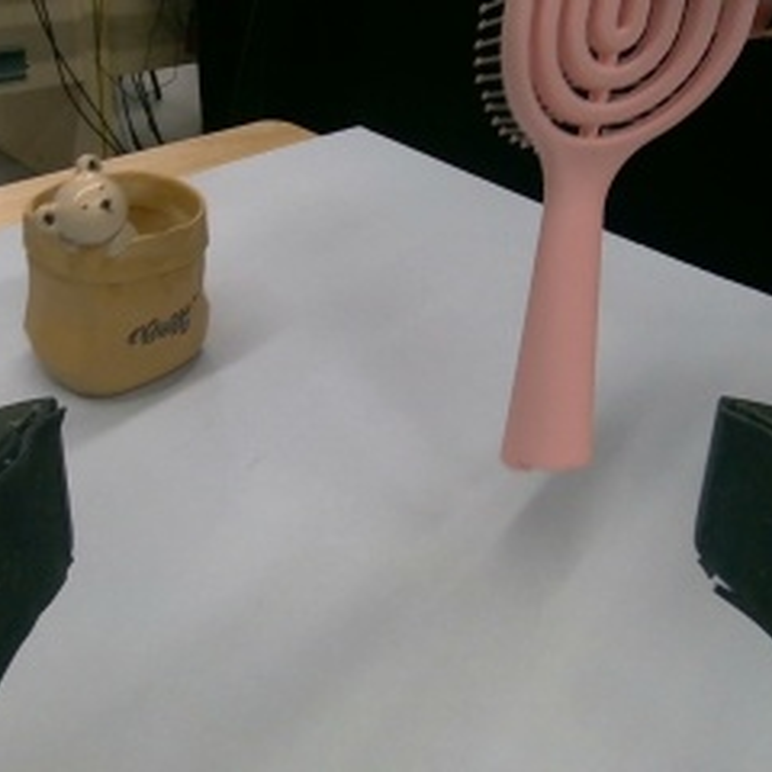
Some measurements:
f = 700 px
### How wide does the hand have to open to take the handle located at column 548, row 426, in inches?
About 0.9 in

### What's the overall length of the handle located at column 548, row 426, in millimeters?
About 93 mm

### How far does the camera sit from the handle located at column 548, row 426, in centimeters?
About 23.0 cm

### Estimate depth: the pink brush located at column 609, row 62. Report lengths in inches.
About 7.5 in

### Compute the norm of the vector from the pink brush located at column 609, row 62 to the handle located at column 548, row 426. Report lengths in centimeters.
About 11.0 cm

